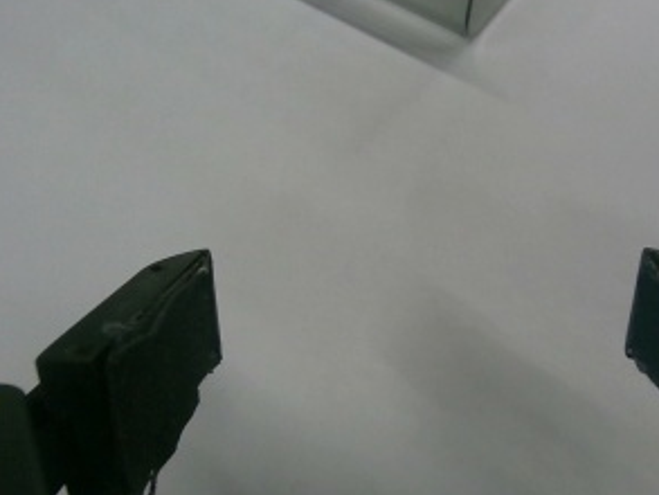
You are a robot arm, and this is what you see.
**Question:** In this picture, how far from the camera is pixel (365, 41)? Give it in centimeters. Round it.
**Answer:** 19 centimeters

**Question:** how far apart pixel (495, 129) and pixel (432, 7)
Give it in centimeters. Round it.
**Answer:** 5 centimeters

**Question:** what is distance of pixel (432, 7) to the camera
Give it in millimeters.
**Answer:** 179 millimeters

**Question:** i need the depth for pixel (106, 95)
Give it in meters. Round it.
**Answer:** 0.20 meters

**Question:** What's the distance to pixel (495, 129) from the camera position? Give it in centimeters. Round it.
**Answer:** 17 centimeters

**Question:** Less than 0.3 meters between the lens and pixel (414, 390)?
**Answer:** yes

